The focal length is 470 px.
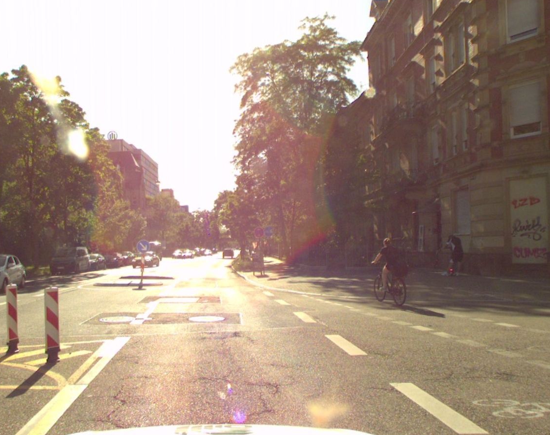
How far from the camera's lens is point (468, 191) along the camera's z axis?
22.0 meters

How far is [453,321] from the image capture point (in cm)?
972

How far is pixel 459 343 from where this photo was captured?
7564mm

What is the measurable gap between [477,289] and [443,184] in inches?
373

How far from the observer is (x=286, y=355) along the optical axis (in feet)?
21.8

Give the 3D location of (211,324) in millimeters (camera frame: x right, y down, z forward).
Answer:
(-1321, 2120, 9306)

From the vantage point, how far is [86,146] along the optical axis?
30.6 meters

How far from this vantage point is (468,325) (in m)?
9.17

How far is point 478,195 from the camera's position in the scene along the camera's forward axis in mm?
20749

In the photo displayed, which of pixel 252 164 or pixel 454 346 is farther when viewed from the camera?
pixel 252 164

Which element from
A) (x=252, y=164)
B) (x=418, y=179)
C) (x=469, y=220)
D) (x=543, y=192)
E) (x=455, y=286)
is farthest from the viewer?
(x=252, y=164)

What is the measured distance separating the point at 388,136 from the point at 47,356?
26410 millimetres

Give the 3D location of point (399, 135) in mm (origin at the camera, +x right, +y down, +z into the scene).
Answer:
(7019, -4675, 29737)

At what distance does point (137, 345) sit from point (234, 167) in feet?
121

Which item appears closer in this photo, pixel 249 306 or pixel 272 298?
pixel 249 306

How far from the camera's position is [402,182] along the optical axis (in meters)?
26.5

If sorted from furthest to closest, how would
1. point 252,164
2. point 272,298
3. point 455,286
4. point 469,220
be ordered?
point 252,164, point 469,220, point 455,286, point 272,298

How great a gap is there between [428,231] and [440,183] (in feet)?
10.2

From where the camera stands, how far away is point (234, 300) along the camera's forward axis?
13.9m

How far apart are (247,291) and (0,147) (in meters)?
17.6

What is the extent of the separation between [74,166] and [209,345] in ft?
100

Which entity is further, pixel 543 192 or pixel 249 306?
pixel 543 192

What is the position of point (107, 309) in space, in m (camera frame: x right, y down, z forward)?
(-4.28, 2.31, 11.43)
